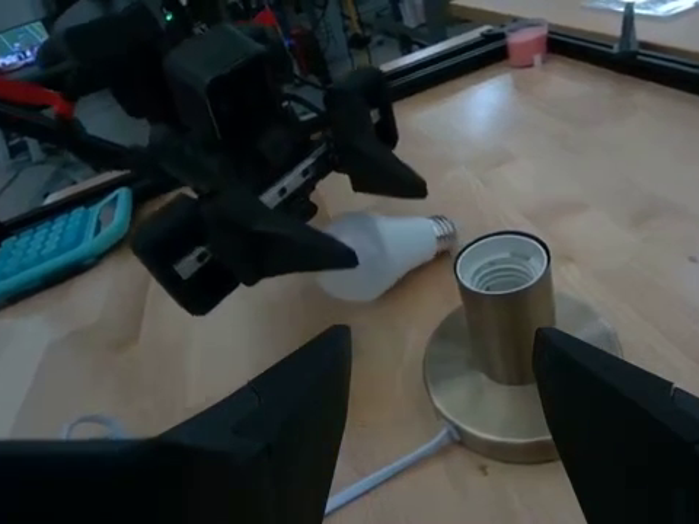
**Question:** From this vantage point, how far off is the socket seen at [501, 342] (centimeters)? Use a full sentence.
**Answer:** The socket seen at [501, 342] is at a depth of 21 centimeters.

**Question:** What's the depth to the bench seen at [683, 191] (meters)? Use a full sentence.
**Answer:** The bench seen at [683, 191] has a depth from the camera of 0.31 meters.

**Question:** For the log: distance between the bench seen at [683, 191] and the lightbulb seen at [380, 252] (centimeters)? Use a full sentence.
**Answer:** The bench seen at [683, 191] and the lightbulb seen at [380, 252] are 22 centimeters apart.

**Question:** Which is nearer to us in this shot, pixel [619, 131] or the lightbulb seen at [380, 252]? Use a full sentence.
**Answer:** Out of pixel [619, 131] and the lightbulb seen at [380, 252], closest to the camera is the lightbulb seen at [380, 252].

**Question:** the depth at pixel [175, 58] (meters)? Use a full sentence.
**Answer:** The distance from the camera to pixel [175, 58] is 0.26 meters.

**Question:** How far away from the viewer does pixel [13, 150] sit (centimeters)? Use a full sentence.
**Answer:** Seen from the camera, pixel [13, 150] lies at a depth of 280 centimeters.

